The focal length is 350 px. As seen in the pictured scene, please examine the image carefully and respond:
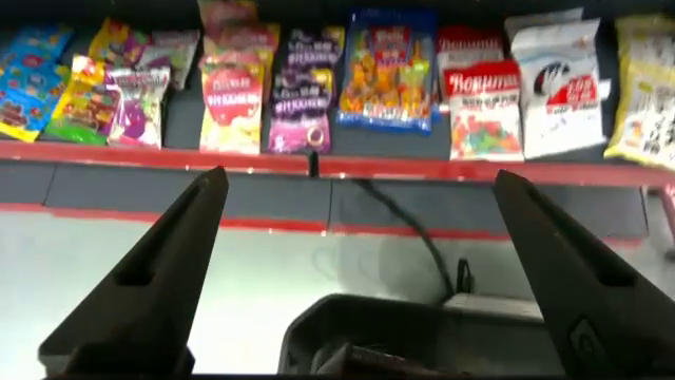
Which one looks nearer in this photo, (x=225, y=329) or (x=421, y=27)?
(x=421, y=27)

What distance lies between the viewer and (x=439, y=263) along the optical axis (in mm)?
1017

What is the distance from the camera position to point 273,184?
979mm

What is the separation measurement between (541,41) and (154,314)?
683 millimetres

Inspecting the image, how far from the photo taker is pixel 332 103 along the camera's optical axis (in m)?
0.610

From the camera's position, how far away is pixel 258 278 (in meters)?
1.033

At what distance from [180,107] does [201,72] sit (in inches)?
3.11

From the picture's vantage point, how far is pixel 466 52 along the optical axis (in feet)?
1.981

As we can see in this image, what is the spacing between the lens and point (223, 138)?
60.1 centimetres

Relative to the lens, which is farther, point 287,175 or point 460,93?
point 287,175

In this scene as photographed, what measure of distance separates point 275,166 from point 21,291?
3.269 ft

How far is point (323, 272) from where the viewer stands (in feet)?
3.368

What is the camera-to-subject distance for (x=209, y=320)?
102.1cm

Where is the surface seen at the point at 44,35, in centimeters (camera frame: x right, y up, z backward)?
(-57.7, 32.5, -69.3)

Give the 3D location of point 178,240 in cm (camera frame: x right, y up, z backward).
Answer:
(-4.2, -1.1, -9.3)

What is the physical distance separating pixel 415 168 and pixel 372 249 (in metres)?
0.479

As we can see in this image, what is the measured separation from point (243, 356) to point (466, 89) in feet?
2.974

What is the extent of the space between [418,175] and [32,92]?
2.394 feet

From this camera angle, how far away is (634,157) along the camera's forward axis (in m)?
0.550

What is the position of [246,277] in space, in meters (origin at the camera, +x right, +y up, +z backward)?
(-0.263, -0.235, -1.035)

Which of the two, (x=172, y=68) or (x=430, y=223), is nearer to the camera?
(x=172, y=68)
